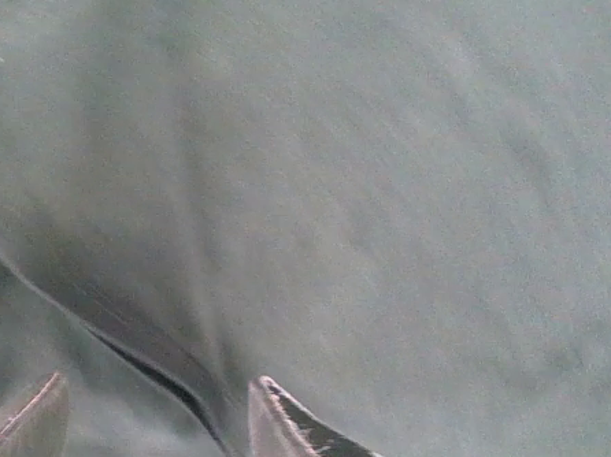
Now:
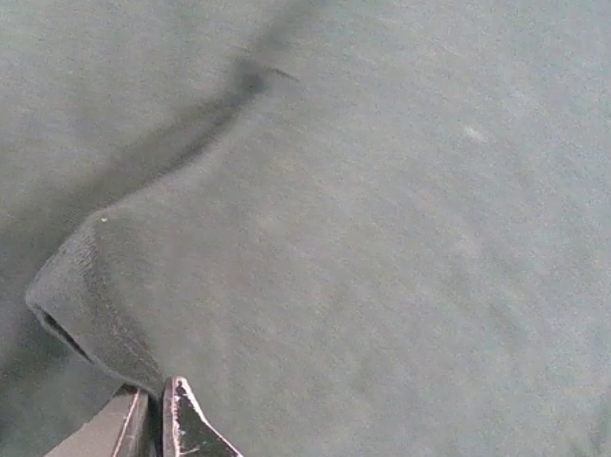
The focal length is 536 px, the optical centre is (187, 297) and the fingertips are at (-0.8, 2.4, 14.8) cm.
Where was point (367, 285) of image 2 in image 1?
[343, 119]
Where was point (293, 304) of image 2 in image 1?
[261, 152]
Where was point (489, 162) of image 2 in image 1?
out of view
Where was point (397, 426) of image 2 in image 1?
[404, 276]
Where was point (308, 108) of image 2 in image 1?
out of view
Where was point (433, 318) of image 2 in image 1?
[428, 150]
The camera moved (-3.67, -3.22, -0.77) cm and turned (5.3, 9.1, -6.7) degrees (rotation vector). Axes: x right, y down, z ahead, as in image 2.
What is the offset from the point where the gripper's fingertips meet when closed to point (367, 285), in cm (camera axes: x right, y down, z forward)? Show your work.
Match in image 1: (343, 119)
Lens distortion: small
Without the rotation = (343, 119) rotated by (-5.3, -9.1, 6.7) degrees = (267, 191)
Disparity in x = 267 - 367 = -100 px
Pixels from centre = 267 - 187 = 80 px
Depth = (focal length * move right - pixels from centre * move ahead) / disparity = (536 * (-3.67) - 80 * (-0.77)) / (-100) = (-1967.12 - (-61.6)) / (-100) = -1905.52 / (-100) = 19.1 cm
Right of the camera = (x - centre x) * depth / focal length = (367 - 187) * 19.1 / 536 = 6.4 cm
Down from the camera = (y - centre y) * depth / focal length = (285 - 297) * 19.1 / 536 = -0.4 cm
Offset = (right, down, depth) - fingertips = (6.4, -0.4, 19.1) - (-0.8, 2.4, 14.8) = (7.2, -2.8, 4.3) cm
Between the fingers? no
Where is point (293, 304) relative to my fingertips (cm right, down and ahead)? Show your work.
Match in image 1: (261, 152)
Lens distortion: small
Without the rotation = (261, 152) rotated by (-5.3, -9.1, 6.7) degrees = (188, 210)
Disparity in x = 188 - 293 = -105 px
Pixels from centre = 188 - 187 = 1 px
Depth = (focal length * move right - pixels from centre * move ahead) / disparity = (536 * (-3.67) - 1 * (-0.77)) / (-105) = (-1967.12 - (-0.77)) / (-105) = -1966.35 / (-105) = 18.7 cm
Right of the camera = (x - centre x) * depth / focal length = (293 - 187) * 18.7 / 536 = 3.7 cm
Down from the camera = (y - centre y) * depth / focal length = (304 - 297) * 18.7 / 536 = 0.2 cm
Offset = (right, down, depth) - fingertips = (3.7, 0.2, 18.7) - (-0.8, 2.4, 14.8) = (4.5, -2.2, 3.9) cm
Between the fingers? no
